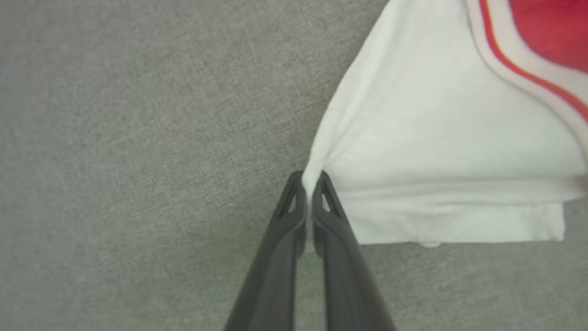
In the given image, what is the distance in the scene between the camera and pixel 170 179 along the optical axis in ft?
0.43

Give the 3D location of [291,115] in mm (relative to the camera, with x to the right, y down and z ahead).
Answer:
(-1, -23, 121)

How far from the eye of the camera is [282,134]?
12.2 centimetres

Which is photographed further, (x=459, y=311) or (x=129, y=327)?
(x=129, y=327)

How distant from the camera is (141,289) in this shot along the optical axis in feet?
0.46

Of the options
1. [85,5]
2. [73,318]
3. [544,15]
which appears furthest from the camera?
[73,318]

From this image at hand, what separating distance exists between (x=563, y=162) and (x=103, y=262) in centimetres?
22.8

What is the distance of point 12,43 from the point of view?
14.2cm

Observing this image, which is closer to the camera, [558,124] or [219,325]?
[558,124]

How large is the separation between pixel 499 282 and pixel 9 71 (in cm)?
28.3

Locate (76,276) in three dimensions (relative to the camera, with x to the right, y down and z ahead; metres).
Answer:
(-0.125, 0.063, 0.147)

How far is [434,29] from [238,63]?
0.289 ft

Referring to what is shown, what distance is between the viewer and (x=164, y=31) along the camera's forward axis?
126 millimetres

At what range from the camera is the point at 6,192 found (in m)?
0.15

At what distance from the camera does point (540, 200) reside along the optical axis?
0.11 m

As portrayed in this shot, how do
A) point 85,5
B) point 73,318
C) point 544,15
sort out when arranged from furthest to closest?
1. point 73,318
2. point 85,5
3. point 544,15

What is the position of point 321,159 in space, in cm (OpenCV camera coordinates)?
(1.1, -0.3, 10.3)

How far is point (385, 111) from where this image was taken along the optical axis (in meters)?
0.11

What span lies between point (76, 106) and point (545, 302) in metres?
0.26

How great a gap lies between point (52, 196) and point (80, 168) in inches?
1.05

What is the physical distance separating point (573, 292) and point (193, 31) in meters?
0.22

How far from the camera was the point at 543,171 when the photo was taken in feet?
0.34

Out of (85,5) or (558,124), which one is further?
(85,5)
